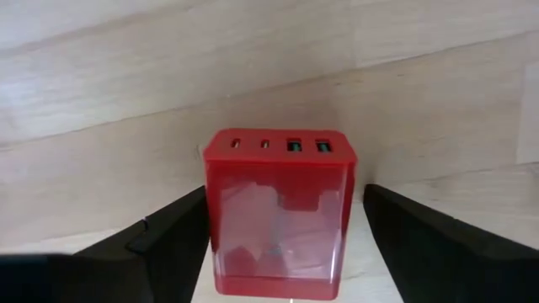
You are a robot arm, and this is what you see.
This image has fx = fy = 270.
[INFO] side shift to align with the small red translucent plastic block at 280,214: 7 mm left
